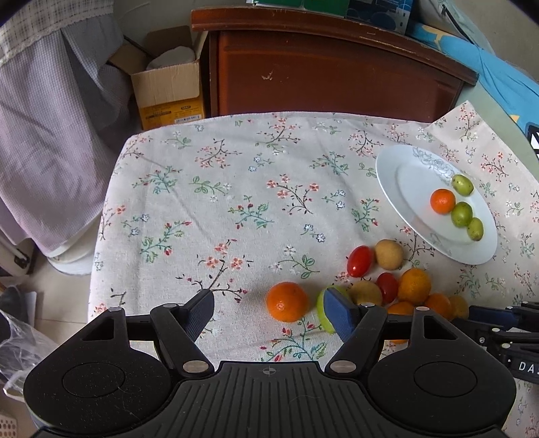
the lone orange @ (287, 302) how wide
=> About 3 centimetres, judging by the image.
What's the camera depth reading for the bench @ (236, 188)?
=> I'd say 26 centimetres.
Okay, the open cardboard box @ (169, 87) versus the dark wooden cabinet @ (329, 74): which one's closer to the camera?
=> The closer one is the dark wooden cabinet.
